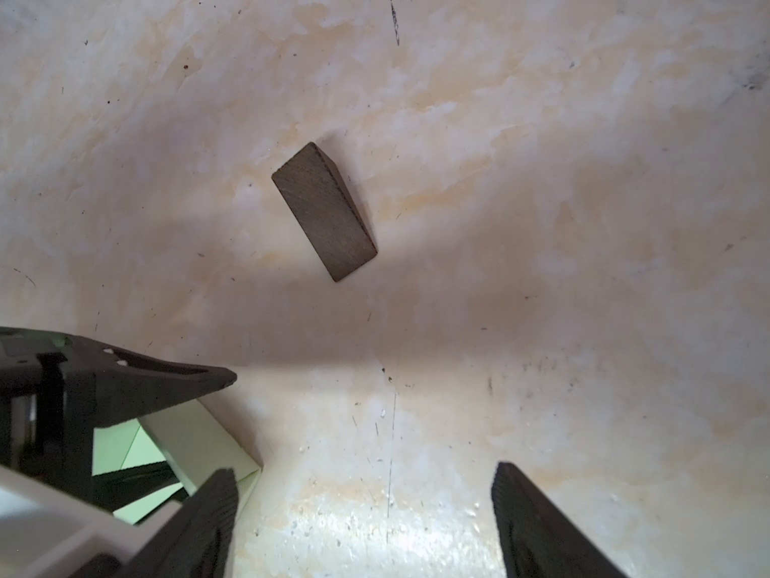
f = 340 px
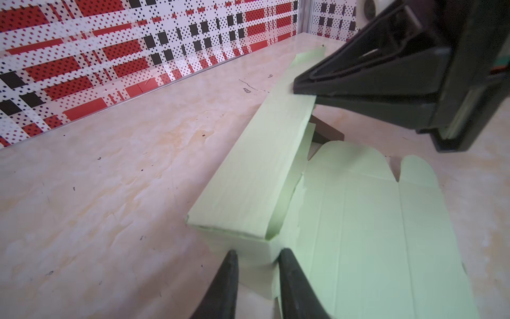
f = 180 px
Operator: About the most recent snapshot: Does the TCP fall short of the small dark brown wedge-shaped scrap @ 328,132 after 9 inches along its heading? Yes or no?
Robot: No
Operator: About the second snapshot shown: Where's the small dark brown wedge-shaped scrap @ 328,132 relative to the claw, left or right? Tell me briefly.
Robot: Easy: right.
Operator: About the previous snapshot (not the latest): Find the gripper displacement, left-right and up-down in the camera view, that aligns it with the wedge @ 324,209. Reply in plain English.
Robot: 0.7 inches to the left and 1.7 inches up in the end effector's frame.
